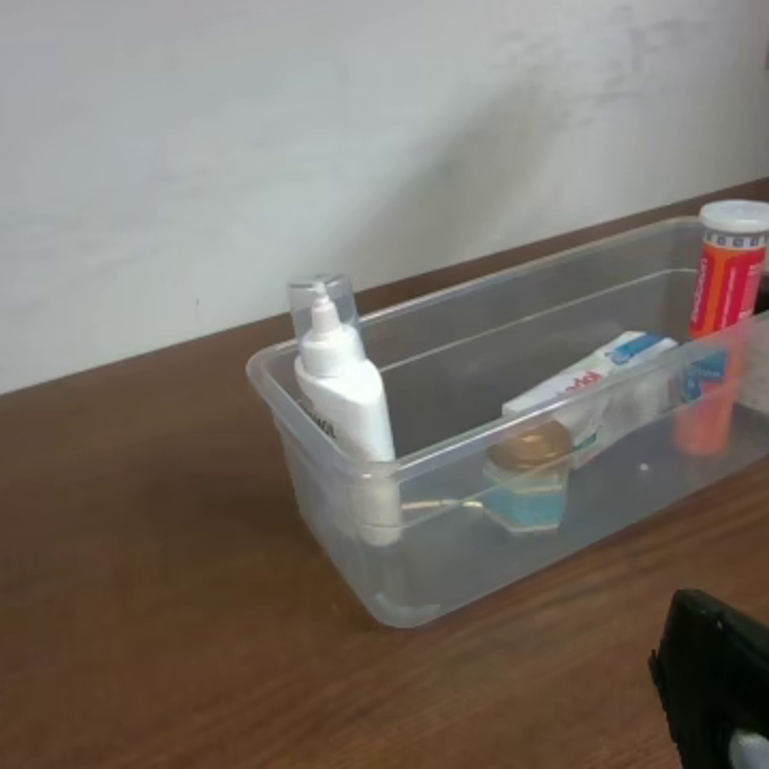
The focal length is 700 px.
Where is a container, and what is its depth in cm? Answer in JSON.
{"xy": [464, 344], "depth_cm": 41.1}
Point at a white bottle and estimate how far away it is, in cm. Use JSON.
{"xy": [336, 372], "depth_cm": 31.9}
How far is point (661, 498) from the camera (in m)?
0.355
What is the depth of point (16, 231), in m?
0.552
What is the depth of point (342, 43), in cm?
59.2
